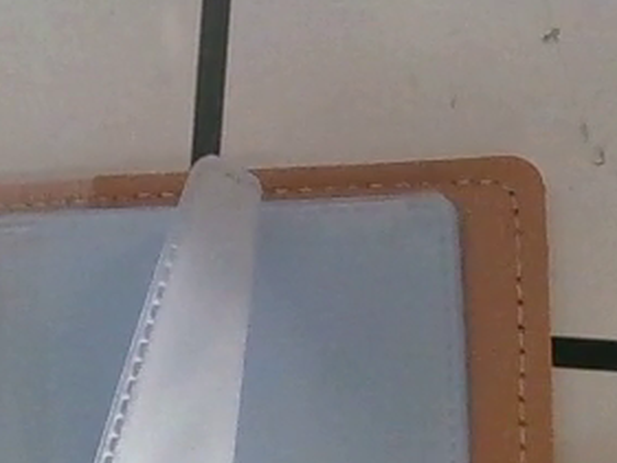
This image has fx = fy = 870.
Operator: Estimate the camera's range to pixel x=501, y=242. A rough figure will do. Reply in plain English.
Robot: About 11 centimetres.
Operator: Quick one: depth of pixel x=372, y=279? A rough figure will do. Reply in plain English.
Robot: Around 11 centimetres.
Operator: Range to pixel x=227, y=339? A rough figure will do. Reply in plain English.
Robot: Approximately 11 centimetres.
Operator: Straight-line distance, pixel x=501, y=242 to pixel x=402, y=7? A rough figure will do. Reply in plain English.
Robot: Looks like 3 centimetres.
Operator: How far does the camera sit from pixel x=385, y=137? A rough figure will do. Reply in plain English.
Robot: Around 12 centimetres.
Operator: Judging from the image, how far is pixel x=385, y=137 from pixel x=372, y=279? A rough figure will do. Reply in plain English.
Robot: Close to 2 centimetres.
